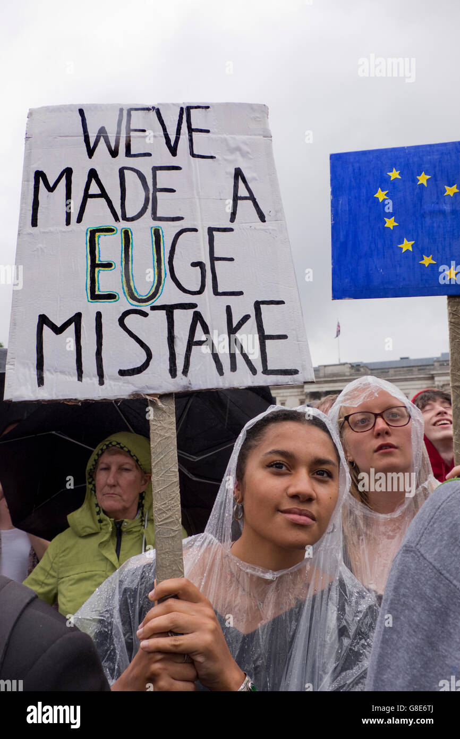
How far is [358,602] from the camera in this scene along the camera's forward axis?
1.84m

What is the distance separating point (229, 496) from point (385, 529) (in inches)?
25.4

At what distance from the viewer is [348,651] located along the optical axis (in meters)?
1.74

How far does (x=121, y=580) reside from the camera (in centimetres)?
200

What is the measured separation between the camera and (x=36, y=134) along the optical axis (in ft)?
6.23

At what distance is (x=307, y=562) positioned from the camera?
189cm

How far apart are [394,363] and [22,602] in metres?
55.3

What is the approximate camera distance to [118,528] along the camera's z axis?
8.46 feet

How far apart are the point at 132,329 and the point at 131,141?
60 centimetres

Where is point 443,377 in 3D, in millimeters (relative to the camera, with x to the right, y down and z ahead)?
(12275, 473, 35469)

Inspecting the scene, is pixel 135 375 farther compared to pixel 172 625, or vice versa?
pixel 135 375

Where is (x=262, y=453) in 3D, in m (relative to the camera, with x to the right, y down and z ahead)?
(0.10, 0.26, 1.94)

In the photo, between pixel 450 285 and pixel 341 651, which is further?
pixel 450 285

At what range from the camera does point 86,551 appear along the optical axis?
2.50 meters

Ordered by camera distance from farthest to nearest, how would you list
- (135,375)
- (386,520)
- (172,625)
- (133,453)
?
(133,453), (386,520), (135,375), (172,625)

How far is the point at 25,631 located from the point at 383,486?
1.63m

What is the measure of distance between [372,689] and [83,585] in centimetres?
177

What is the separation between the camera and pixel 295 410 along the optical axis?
2.07 metres

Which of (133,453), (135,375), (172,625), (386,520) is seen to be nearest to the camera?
(172,625)

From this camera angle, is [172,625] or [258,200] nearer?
[172,625]

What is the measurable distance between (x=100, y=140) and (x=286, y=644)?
1.60m

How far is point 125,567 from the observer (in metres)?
2.07

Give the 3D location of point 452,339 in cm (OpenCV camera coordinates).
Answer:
(69, -9, 191)
